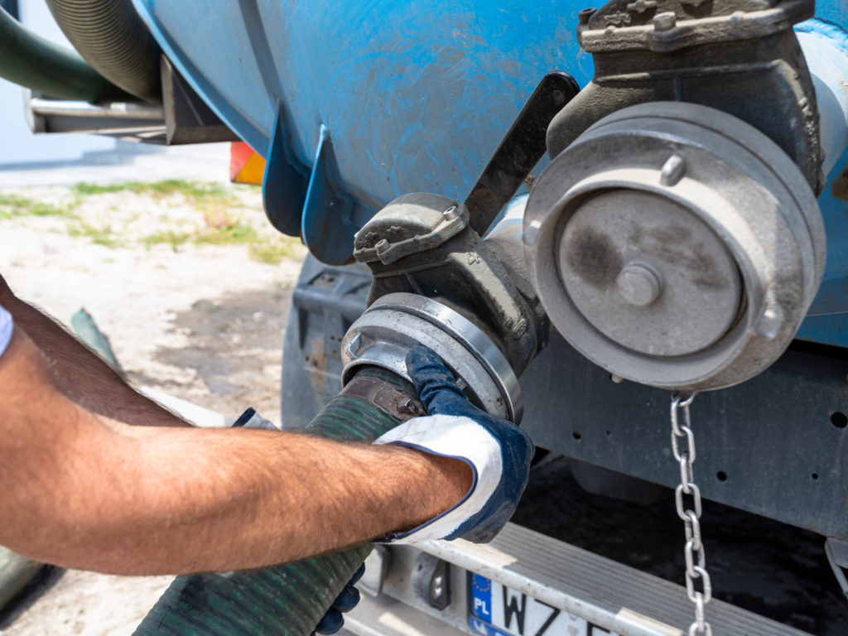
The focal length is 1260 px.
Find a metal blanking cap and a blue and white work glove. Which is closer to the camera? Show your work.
Metal blanking cap: at (676, 245), depth ≈ 74.3 cm
Blue and white work glove: at (466, 445), depth ≈ 83.0 cm
Compare the depths: 74.3 < 83.0
Answer: metal blanking cap
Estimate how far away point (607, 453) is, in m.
1.098
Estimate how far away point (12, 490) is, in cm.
67.4
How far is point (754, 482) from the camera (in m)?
1.022
